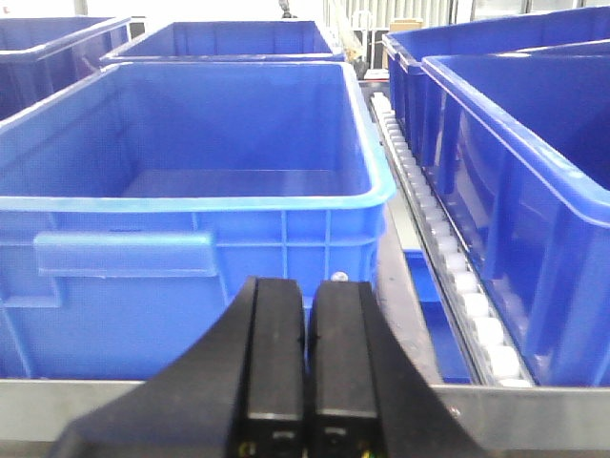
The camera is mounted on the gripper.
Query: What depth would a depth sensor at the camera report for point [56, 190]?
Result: 47.6 centimetres
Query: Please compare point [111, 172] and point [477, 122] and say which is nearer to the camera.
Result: point [477, 122]
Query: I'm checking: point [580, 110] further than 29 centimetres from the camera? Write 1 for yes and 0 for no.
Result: 1
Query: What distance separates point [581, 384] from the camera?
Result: 33.6 centimetres
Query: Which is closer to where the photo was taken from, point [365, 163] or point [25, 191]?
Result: point [365, 163]
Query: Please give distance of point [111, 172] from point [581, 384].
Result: 54.2 centimetres
